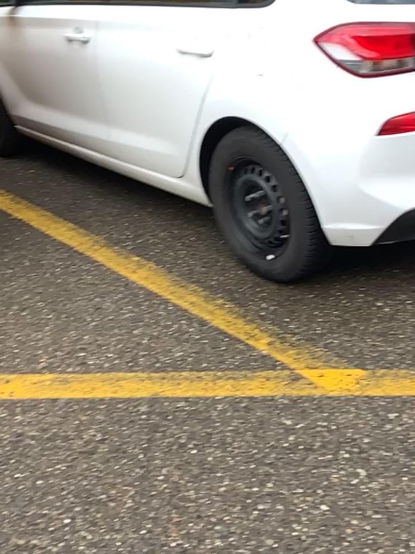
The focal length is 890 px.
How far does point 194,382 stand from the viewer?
2.88 meters

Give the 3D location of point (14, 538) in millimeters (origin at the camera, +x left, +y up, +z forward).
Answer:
(492, -666, 2304)

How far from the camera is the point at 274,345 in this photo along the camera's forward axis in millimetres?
3048

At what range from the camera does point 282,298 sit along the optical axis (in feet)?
11.0

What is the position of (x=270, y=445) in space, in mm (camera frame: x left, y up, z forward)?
(-180, -482, 2550)

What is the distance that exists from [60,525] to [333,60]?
169 centimetres

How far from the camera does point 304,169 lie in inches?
122

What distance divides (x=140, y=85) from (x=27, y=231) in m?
0.97

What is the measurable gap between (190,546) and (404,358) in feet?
3.42

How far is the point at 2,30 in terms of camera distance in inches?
187

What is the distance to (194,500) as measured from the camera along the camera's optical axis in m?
2.37

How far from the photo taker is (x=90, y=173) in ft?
16.1

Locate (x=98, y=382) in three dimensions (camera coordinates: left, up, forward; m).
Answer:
(0.36, -0.35, 2.94)

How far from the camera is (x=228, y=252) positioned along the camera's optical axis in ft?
12.2

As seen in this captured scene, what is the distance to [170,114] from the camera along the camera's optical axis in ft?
12.0
